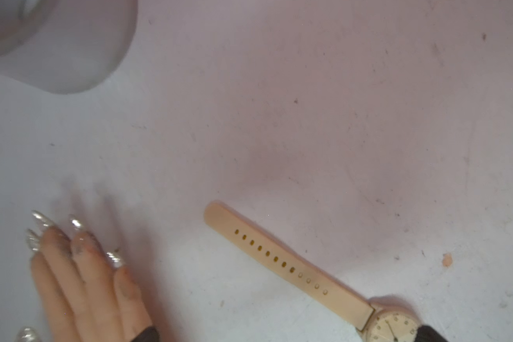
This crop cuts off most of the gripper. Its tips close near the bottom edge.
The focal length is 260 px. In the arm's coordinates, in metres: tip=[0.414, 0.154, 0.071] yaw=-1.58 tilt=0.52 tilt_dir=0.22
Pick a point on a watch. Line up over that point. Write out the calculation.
Watch: at (286, 265)
Going straight down, the gripper lands at: (307, 289)
Gap right in the picture ≈ -0.012 m
Gap up in the picture ≈ 0.013 m
Picture right, in the arm's axes = (cos(yaw), sin(yaw)) = (cos(-1.58), sin(-1.58)) = (-0.009, -1.000)
Picture up, in the arm's axes = (-sin(yaw), cos(yaw)) = (1.000, -0.009)
Move = gap right * picture right + gap up * picture up = -0.012 * (-0.009, -1.000) + 0.013 * (1.000, -0.009) = (0.013, 0.012) m
New position = tip + move = (0.414, 0.154) + (0.013, 0.012) = (0.427, 0.166) m
Length of the move = sqrt(0.013^2 + 0.012^2) = 0.018 m
Lined up before the move (within 0.02 m)? 0.018 < 0.02, so yes
